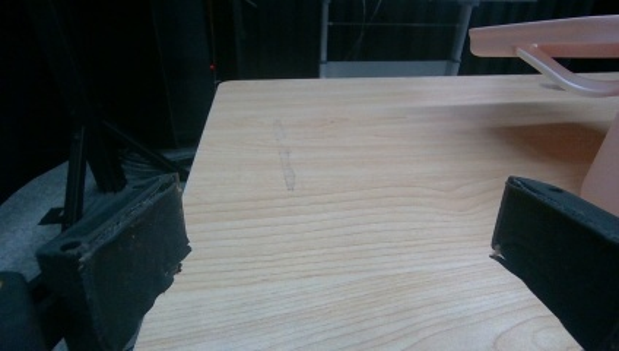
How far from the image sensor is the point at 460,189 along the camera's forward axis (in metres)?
0.241

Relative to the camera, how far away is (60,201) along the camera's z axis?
1030 mm

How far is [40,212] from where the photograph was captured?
0.981 meters

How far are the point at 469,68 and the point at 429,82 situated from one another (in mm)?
866

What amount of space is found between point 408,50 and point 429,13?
140 mm

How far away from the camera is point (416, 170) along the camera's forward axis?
0.264 meters

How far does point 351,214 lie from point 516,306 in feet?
0.336

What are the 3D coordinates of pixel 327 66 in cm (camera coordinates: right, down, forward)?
(6.9, -41.8, 121.4)

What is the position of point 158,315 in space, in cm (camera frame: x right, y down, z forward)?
(-7.1, 6.5, 14.8)

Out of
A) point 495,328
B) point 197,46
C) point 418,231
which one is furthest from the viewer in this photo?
point 197,46

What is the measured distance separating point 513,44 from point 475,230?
17.7cm

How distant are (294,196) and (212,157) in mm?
93

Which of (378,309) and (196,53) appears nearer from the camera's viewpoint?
(378,309)

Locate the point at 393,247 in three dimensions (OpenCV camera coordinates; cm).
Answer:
(5.0, 4.3, 18.8)

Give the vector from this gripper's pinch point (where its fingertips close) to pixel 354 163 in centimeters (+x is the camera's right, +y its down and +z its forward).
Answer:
(2.9, -1.8, 16.0)

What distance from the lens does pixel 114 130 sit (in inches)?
36.97

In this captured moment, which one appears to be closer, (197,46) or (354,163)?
(354,163)

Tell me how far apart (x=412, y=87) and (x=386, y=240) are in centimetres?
34.4

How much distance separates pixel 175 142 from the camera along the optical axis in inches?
51.98

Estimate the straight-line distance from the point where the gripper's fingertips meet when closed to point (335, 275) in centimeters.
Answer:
7.3

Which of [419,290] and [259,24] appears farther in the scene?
[259,24]

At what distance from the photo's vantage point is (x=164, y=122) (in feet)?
4.198

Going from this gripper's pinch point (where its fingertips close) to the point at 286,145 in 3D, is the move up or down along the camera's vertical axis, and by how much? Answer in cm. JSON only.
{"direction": "up", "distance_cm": 3.6}

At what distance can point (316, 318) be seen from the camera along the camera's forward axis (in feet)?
0.487

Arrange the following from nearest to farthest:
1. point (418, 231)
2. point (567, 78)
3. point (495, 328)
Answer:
point (495, 328) → point (418, 231) → point (567, 78)

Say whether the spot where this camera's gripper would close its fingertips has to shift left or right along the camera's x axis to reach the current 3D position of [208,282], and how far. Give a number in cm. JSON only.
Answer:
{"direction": "left", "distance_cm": 6.3}

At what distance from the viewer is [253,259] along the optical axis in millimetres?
179
